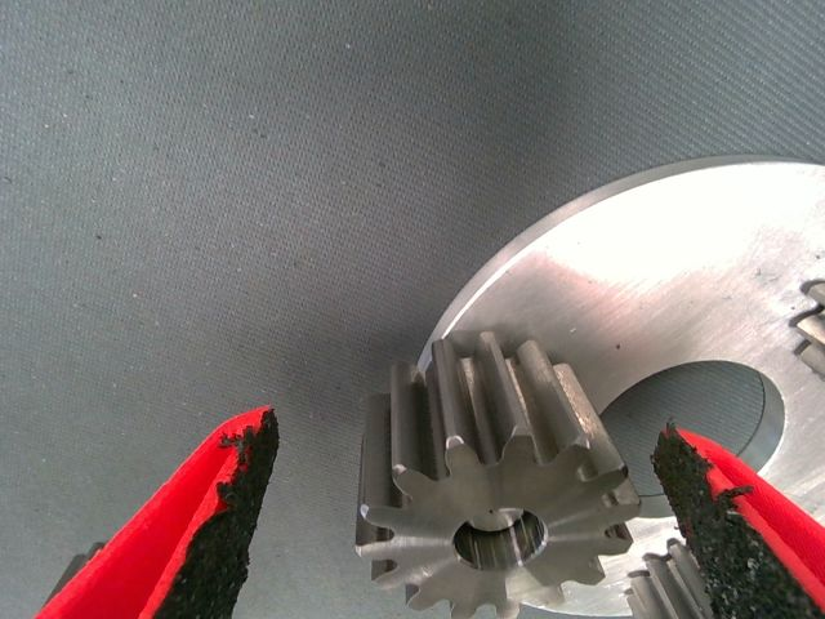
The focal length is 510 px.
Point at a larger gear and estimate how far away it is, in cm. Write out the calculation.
Position in the image: (496, 497)
Edges: (357, 551), (598, 415)
Span in the image = sqrt((598 - 357)^2 + (551 - 415)^2) = 277 px
Physical span ≈ 4.7 cm
Depth = focal length * physical span / span in the image = 510 * 4.7 / 277 = 8.7 cm
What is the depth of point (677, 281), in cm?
10.1
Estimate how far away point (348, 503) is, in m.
0.136
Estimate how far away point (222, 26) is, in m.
0.083
